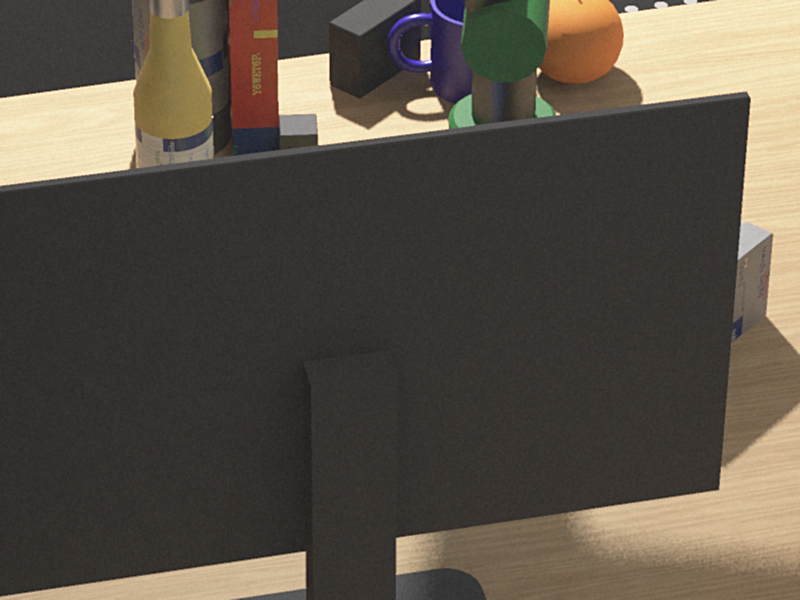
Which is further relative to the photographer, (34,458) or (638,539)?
(638,539)

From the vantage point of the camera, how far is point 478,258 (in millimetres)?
2154

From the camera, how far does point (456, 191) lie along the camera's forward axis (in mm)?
2119

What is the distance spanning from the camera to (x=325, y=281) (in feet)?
7.011

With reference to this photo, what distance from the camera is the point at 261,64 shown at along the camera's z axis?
2.781m

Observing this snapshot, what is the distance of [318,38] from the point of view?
4261 millimetres

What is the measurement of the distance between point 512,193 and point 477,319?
0.315 ft

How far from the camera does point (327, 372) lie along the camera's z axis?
216.0cm

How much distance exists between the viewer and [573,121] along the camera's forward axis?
6.914 feet

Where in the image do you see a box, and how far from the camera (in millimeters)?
[368,44], 2880 millimeters

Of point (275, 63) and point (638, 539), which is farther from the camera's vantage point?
point (275, 63)

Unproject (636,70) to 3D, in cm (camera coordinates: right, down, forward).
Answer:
(20.0, -19.4, 294.1)

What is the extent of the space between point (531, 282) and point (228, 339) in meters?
0.193

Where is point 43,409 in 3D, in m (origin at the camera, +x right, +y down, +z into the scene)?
(-0.220, 0.068, 2.146)

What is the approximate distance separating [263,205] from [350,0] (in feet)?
7.121

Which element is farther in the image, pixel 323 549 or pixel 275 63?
pixel 275 63

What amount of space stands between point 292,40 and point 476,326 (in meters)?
2.102

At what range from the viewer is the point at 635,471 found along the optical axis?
2.290 m
